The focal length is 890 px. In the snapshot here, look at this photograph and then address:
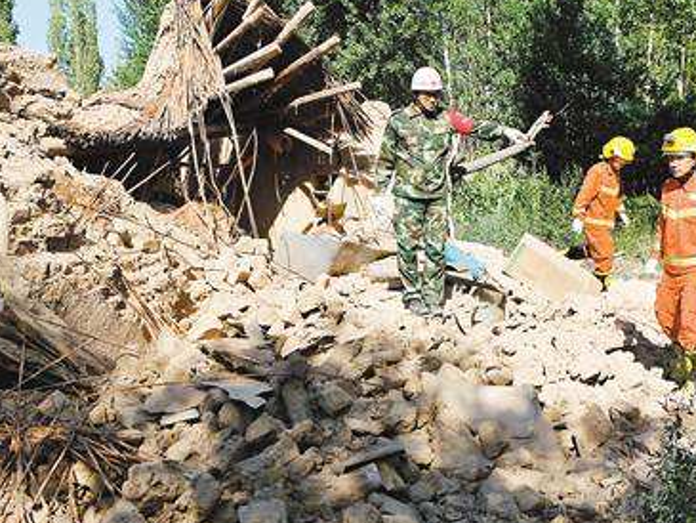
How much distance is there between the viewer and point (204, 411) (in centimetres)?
409

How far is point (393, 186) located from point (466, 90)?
14.4 m

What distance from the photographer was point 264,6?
7762 millimetres

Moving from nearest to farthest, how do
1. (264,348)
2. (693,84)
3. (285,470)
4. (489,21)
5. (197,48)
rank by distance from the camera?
(285,470)
(264,348)
(197,48)
(693,84)
(489,21)

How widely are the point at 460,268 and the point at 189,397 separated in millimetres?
3409

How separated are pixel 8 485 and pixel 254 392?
45.0 inches

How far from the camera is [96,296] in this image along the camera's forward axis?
478 centimetres

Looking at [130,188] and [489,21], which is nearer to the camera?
[130,188]

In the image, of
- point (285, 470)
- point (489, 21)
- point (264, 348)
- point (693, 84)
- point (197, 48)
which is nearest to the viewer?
point (285, 470)

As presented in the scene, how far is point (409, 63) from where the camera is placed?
19137 mm

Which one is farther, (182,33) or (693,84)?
(693,84)

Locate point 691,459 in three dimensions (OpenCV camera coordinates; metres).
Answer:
(1.57, 0.90, 3.96)

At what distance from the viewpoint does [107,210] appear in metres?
6.20

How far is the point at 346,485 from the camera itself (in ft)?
12.6

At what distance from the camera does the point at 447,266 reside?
7077 millimetres

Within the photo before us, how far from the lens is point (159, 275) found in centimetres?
555

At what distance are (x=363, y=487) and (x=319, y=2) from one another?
1549 centimetres

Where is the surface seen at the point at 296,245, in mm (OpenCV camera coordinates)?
(-393, -123, 6923)

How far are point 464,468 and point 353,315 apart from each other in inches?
61.0

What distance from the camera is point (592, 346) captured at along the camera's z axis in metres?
6.16

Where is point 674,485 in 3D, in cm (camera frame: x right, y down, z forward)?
(146, 100, 387)

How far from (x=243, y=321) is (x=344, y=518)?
177 cm
